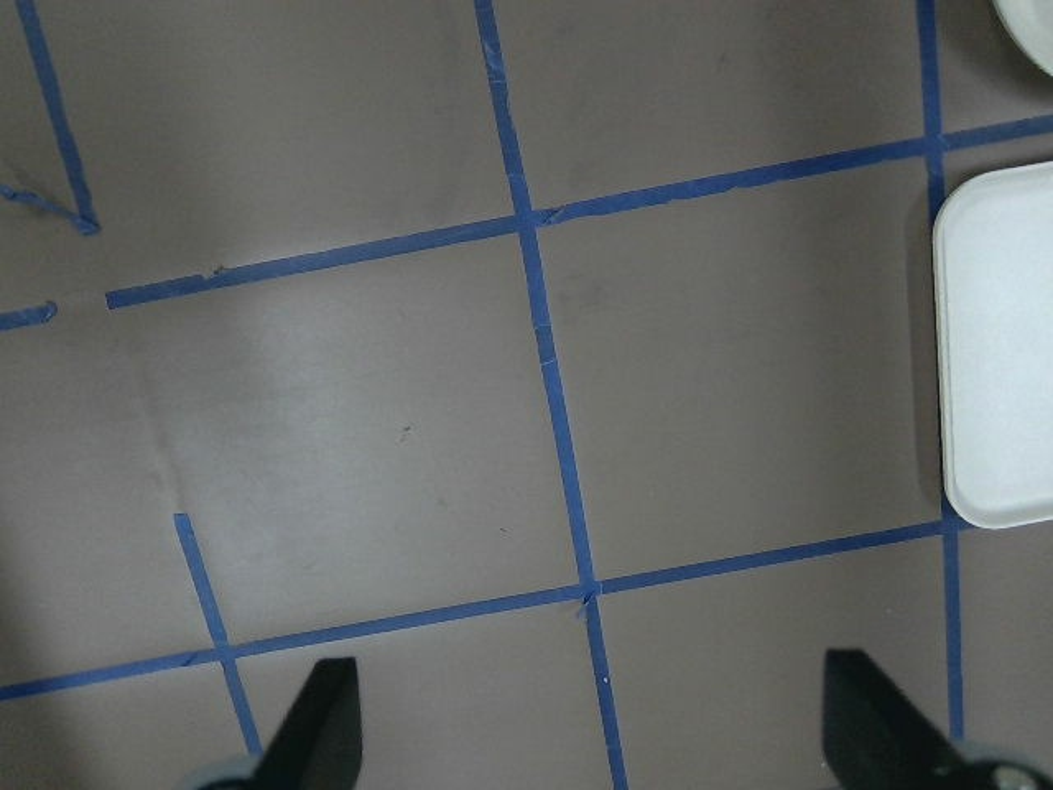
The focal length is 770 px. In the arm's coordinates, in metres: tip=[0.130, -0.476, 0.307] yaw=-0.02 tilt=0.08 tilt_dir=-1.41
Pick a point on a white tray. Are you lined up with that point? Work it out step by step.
White tray: at (992, 237)
Going straight down, the gripper lands at: (543, 393)
Offset right in the picture ≈ 0.268 m
Offset up in the picture ≈ 0.089 m
Picture right, in the arm's axes = (cos(yaw), sin(yaw)) = (cos(-0.02), sin(-0.02)) = (1.000, -0.020)
Picture up, in the arm's axes = (-sin(yaw), cos(yaw)) = (0.020, 1.000)
Move = offset right × picture right + offset up × picture up = 0.268 × (1.000, -0.020) + 0.089 × (0.020, 1.000) = (0.270, 0.084) m
New position = tip + move = (0.130, -0.476) + (0.270, 0.084) = (0.400, -0.392) m
Distance to move = √(0.270² + 0.084²) = 0.283 m
Lined up (within 0.02 m)? 0.283 ≥ 0.02, so no
